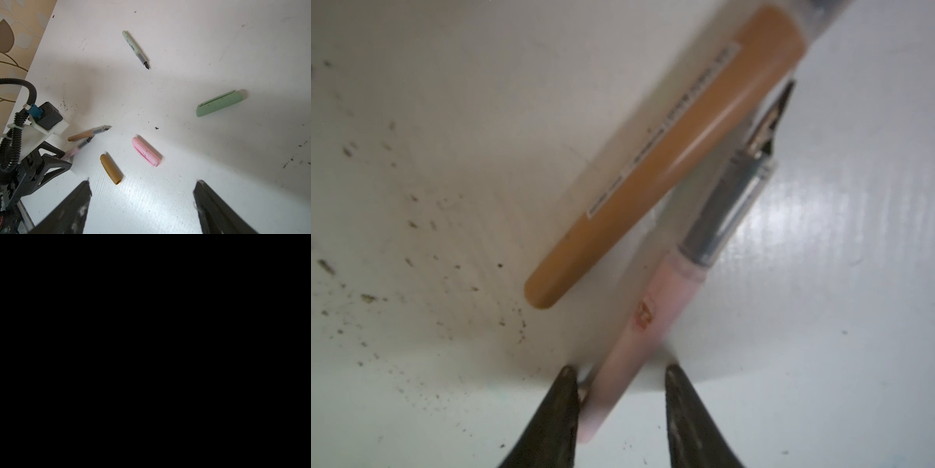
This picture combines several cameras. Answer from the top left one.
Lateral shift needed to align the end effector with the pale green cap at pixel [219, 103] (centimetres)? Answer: Probably 10.7 cm to the right.
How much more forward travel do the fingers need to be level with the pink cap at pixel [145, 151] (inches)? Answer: Roughly 3.9 in ahead of the tips.
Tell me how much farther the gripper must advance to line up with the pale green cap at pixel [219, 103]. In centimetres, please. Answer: 10.5 cm along the approach axis.
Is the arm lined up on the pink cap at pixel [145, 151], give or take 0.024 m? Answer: No
